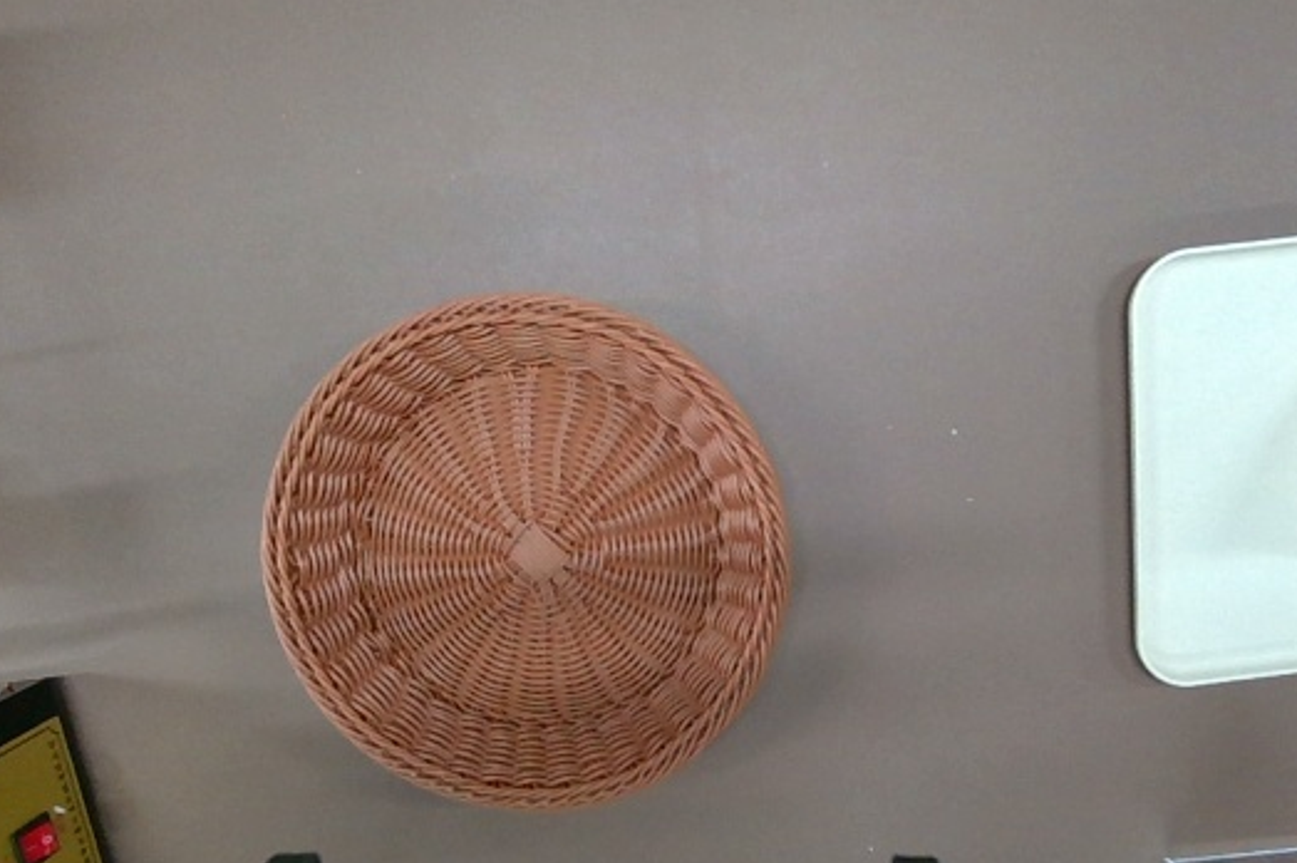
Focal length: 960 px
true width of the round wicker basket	28.8 centimetres
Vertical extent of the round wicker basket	5.7 centimetres
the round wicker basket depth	57.6 centimetres
